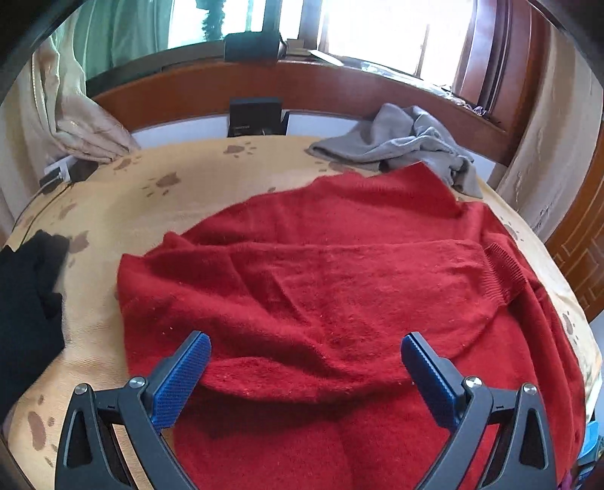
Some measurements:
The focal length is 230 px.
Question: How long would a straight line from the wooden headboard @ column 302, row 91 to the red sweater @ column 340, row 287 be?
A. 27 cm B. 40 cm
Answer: B

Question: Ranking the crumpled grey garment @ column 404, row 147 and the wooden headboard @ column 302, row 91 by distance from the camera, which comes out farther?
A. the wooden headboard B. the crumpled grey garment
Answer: A

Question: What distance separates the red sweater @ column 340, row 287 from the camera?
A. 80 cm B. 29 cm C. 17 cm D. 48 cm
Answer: C

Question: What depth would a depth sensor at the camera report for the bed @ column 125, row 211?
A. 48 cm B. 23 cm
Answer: B

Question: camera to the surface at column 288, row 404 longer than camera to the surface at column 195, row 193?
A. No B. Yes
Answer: A

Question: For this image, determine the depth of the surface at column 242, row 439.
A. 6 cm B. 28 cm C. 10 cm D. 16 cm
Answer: C

